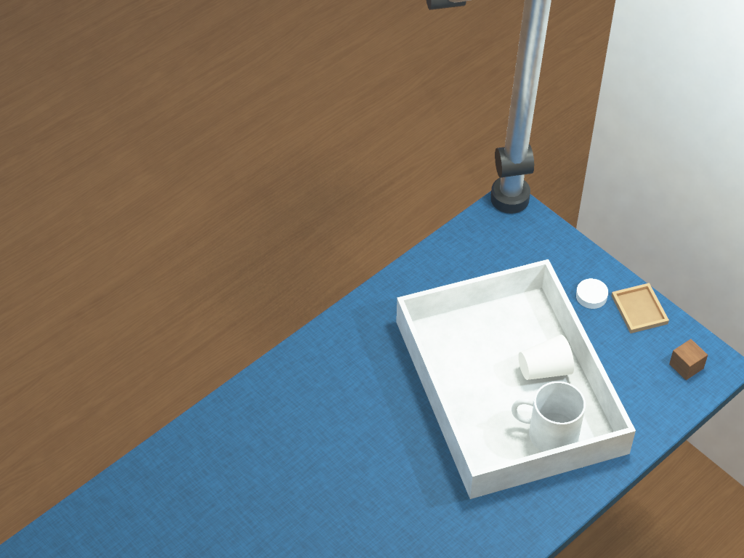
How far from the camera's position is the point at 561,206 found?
4126 mm

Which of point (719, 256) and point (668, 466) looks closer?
point (719, 256)

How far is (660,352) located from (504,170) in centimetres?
45.9

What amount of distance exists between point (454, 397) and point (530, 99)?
562 mm

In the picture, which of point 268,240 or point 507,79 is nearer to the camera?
point 268,240

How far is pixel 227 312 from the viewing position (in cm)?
389.8

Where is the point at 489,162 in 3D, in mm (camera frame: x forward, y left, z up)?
(4225, -325, 323)

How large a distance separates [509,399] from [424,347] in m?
0.189

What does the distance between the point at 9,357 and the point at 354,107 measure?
4.019 ft

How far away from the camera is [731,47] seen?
2.815 metres

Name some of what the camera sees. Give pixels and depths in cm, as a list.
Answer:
- cap (591,293): 289.4 cm
- mug (554,415): 273.6 cm

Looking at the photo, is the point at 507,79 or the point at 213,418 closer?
the point at 213,418

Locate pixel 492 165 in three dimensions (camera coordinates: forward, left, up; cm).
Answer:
(421.9, -33.2, 31.4)

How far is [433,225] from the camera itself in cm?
408.2

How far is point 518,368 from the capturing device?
2.804 meters

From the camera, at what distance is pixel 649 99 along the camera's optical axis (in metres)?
3.076

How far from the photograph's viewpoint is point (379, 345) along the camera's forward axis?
2.837 meters

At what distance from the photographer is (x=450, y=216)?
161.53 inches
